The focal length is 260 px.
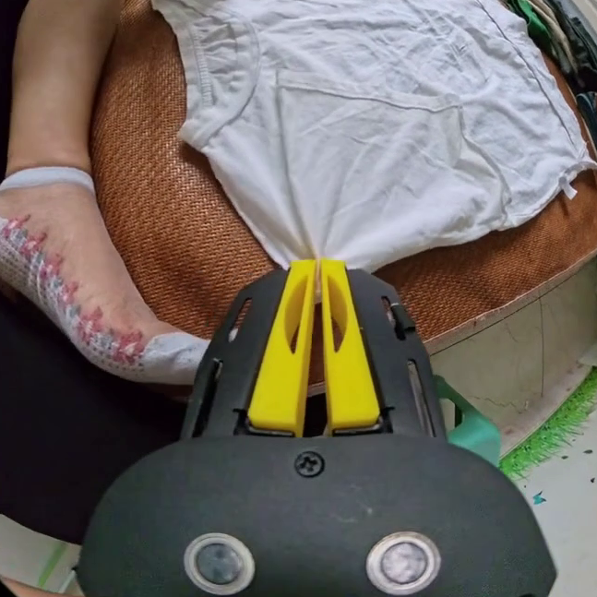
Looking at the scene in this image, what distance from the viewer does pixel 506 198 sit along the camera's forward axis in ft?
0.593

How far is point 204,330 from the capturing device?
7.24 inches

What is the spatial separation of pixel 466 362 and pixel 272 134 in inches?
36.51

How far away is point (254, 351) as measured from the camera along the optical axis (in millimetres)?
80

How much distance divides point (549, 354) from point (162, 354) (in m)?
1.446

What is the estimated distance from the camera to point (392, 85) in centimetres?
18.1

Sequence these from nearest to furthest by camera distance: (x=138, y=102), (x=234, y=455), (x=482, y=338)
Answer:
(x=234, y=455) < (x=138, y=102) < (x=482, y=338)

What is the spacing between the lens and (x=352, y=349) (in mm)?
79

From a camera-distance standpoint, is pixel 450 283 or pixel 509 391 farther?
pixel 509 391

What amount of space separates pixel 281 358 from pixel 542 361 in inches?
53.85

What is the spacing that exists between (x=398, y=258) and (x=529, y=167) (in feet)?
0.813

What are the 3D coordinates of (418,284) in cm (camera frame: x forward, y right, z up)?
(20.3, 10.1, 1.0)

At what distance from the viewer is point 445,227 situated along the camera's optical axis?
177 millimetres

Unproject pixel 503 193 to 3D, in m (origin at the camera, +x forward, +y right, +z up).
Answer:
(0.180, 0.191, 0.095)

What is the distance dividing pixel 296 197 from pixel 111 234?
145 millimetres

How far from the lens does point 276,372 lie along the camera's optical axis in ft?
0.244

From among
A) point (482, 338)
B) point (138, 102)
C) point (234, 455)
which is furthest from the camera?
point (482, 338)

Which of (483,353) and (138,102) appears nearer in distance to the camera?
(138,102)

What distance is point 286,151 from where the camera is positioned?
171 millimetres

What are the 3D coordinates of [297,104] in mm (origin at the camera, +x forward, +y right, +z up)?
(170, -5, 153)

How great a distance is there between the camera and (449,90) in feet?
0.615

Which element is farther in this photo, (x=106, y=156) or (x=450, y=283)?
(x=450, y=283)

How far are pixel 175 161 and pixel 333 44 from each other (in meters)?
0.186
